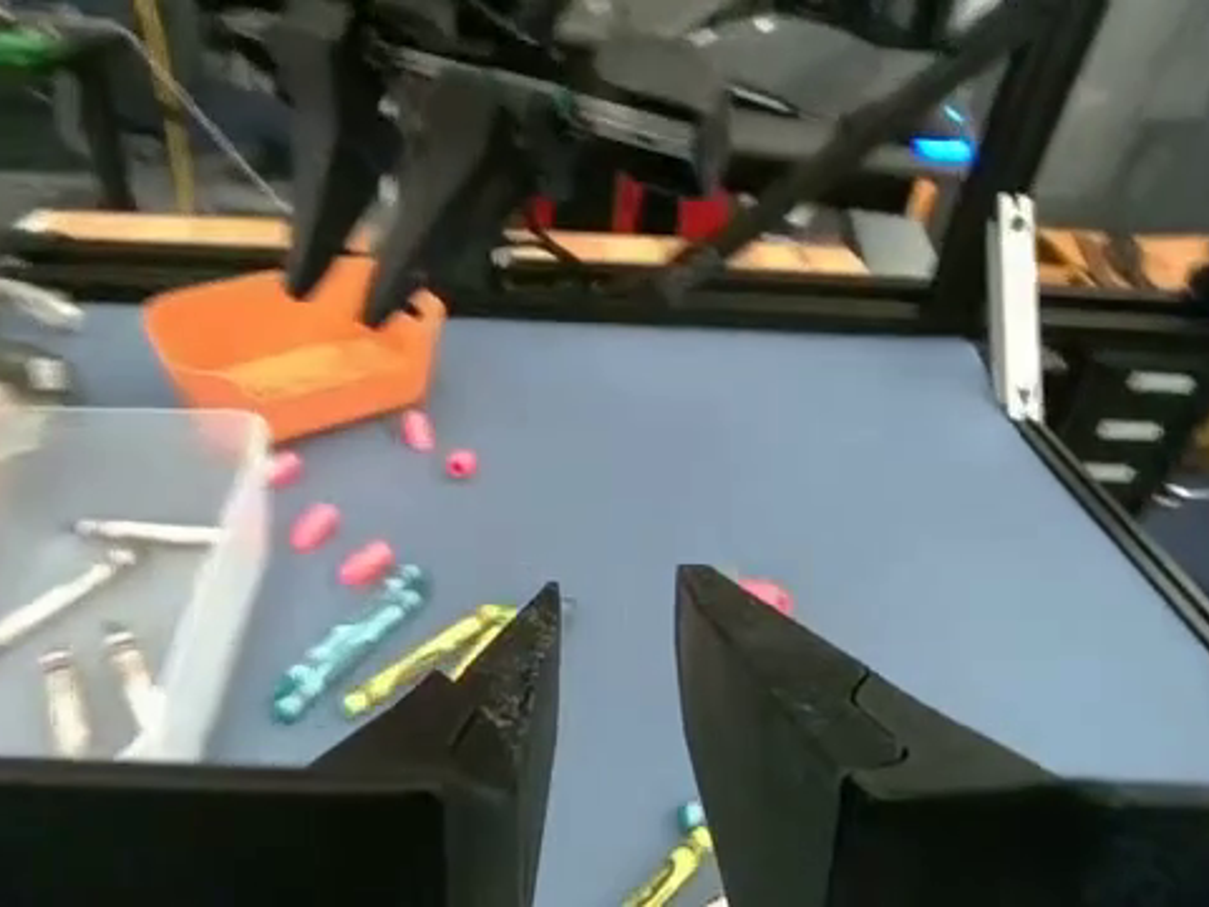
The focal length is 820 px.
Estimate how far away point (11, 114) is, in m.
3.044
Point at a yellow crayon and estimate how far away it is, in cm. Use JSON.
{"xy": [676, 870], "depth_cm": 27.1}
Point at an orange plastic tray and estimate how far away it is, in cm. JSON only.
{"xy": [273, 353], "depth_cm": 51.9}
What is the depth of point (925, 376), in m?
0.563
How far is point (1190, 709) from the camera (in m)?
0.344
